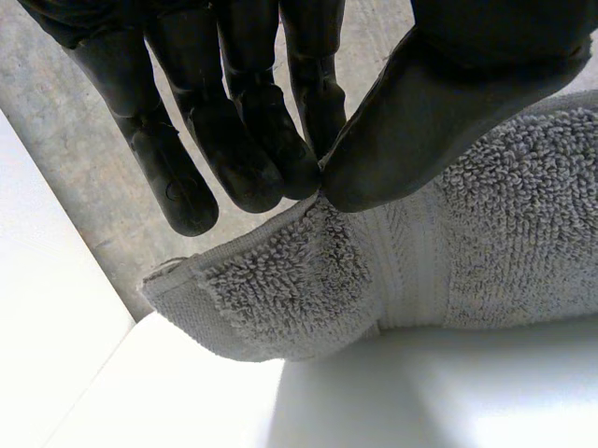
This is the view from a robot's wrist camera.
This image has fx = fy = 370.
- nearer to lens (the spot at (x=64, y=89) / the spot at (x=32, y=434)): spot at (x=32, y=434)
- depth to the spot at (x=186, y=358) (centimetres): 37.9
- direct distance the spot at (x=32, y=434)–the spot at (x=131, y=330) (centimetres): 23.8
- camera distance the spot at (x=131, y=330) minus the spot at (x=170, y=362) (centimetres): 18.5
- estimated depth of the spot at (x=107, y=235) (centimetres): 59.0
- the spot at (x=107, y=292) z-depth (centimetres): 57.2
